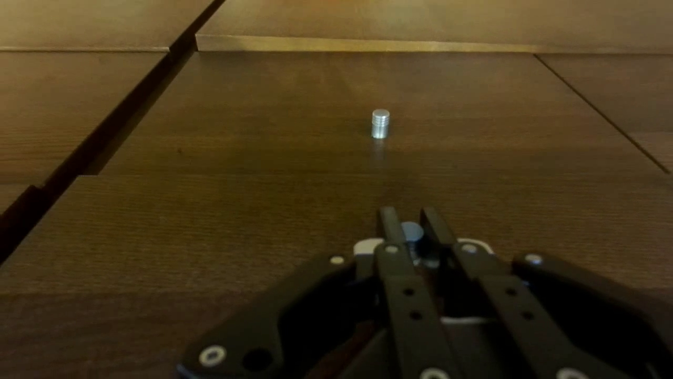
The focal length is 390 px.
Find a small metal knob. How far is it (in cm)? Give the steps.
Pixel: (379, 115)
Edge pixels: (380, 109), (380, 138)
Apparent span = 138 - 109 = 29 px
Real span ≈ 2.0 cm
Distance = focal length · real span / apparent span = 390 · 2.0 / 29 = 26.9 cm
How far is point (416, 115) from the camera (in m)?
0.299
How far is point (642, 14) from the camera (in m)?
0.504
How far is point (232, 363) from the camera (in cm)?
8.2
